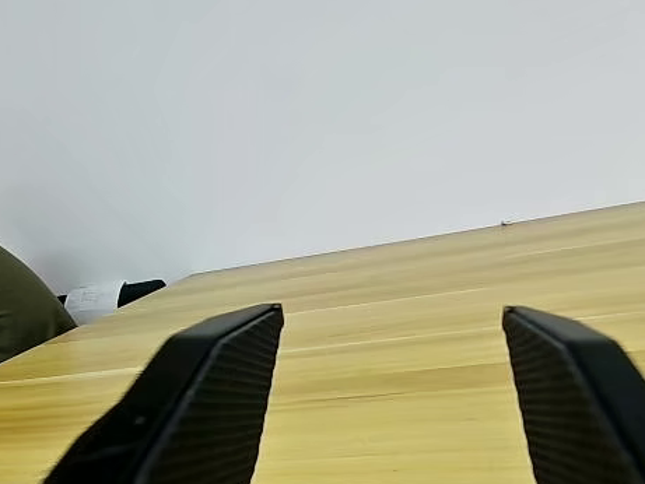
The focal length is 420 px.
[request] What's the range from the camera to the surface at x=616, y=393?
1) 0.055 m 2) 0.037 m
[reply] 1
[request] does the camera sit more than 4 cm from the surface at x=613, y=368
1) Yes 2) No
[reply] 1
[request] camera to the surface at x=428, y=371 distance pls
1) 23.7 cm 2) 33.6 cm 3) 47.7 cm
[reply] 2
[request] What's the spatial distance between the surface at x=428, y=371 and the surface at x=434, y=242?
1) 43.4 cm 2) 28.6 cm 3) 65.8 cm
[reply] 1
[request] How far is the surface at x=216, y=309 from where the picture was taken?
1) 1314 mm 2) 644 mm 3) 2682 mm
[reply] 2
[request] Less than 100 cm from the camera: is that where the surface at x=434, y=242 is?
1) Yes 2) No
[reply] 1
